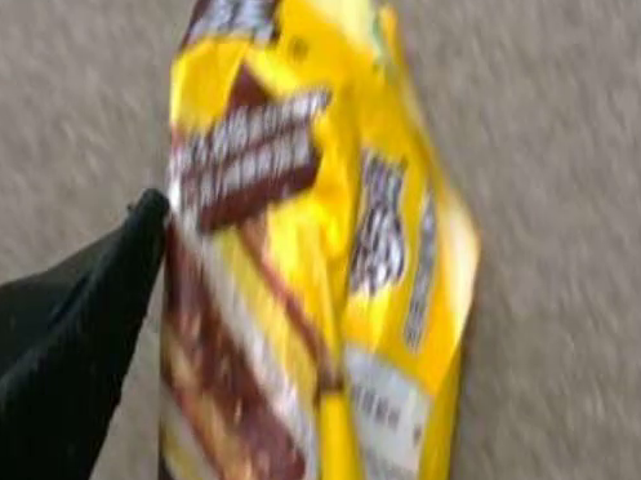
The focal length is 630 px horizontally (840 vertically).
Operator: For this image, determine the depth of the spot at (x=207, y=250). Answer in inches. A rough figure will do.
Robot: The camera is 5 in from the spot at (x=207, y=250).
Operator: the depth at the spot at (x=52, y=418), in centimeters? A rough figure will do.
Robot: Depth: 9 cm.
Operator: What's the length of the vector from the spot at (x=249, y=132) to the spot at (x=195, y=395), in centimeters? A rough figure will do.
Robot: It's about 4 cm.
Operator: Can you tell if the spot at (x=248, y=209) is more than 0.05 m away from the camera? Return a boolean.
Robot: True
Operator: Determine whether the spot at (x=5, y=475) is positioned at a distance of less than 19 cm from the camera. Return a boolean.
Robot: True
